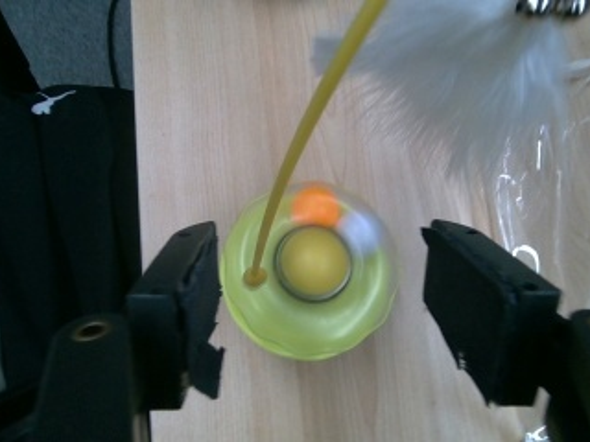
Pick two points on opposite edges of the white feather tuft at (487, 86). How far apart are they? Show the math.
Real size ≈ 14.3 cm
Endpoints: (365, 86), (565, 86)
Size in pixels = 565 - 365 = 200 px
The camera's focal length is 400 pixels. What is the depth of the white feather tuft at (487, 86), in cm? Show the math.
Distance from the camera = focal length × real size / size in pixels = 400 × 14.3 / 200 = 28.6 cm
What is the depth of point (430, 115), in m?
0.271
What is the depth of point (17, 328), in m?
0.286
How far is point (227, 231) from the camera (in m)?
0.243
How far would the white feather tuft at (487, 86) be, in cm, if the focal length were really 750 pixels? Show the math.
Distance from the camera = focal length × real size / size in pixels = 750 × 14.3 / 200 = 53.6 cm
